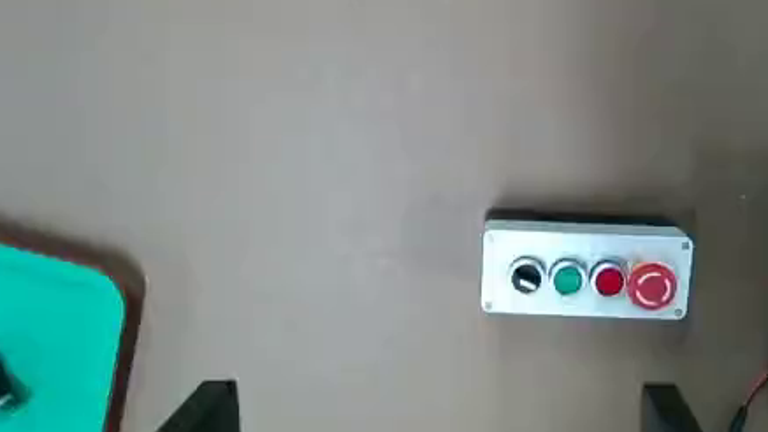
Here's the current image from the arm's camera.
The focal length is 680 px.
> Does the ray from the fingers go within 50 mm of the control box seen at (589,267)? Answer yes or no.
No.
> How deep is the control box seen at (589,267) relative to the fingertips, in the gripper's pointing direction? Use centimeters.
Approximately 39.4 cm.
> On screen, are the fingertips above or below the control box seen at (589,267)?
Below.
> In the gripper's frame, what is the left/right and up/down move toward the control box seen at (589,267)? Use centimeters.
Right 9.0 cm and down 7.6 cm.
